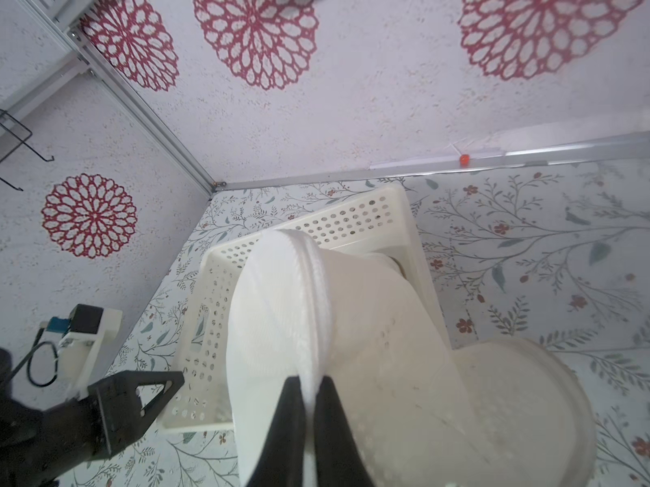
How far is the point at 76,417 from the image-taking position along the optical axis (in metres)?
0.245

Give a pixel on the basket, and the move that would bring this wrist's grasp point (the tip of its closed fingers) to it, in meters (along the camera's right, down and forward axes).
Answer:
(343, 215), offset (0.028, -0.082, 0.249)

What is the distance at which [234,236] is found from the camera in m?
0.599

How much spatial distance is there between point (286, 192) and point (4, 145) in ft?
1.628

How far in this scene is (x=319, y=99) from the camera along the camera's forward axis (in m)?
0.487

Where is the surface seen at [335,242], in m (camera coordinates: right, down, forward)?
(0.014, -0.002, 0.377)

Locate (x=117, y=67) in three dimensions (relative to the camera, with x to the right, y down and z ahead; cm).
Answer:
(-44.7, -35.3, 55.0)

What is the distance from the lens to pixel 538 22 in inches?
12.98

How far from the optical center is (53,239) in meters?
0.505

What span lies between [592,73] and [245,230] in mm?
584

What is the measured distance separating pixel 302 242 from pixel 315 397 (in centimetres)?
5.1

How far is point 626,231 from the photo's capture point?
31.6 centimetres

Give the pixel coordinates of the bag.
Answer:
(343, 315)

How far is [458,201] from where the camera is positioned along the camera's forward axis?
1.374ft

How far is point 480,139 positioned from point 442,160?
6.2 centimetres

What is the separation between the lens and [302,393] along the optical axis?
0.081 metres

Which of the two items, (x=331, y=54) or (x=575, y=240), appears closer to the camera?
(x=575, y=240)

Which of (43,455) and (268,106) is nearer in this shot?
(43,455)
